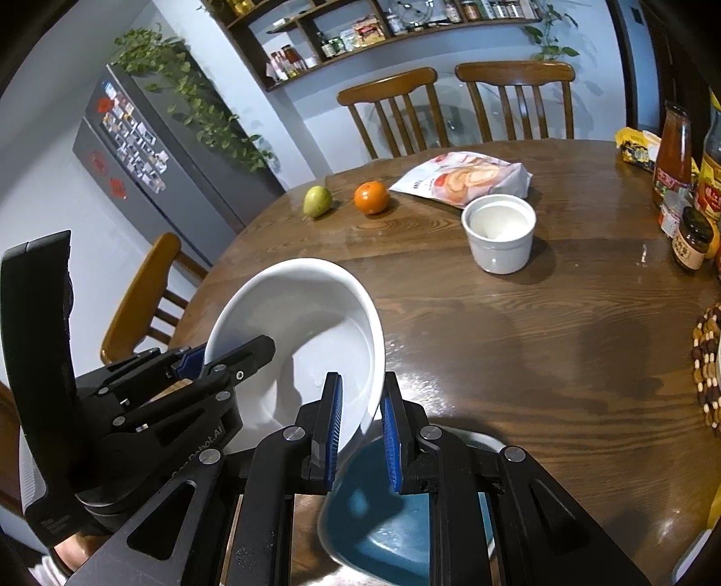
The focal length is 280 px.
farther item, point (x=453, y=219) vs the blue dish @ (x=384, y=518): point (x=453, y=219)
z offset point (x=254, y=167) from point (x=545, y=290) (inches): 39.5
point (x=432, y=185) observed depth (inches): 15.5
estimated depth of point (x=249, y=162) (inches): 48.7
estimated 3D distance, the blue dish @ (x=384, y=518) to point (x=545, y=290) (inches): 11.0
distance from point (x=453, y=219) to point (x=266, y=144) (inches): 51.4
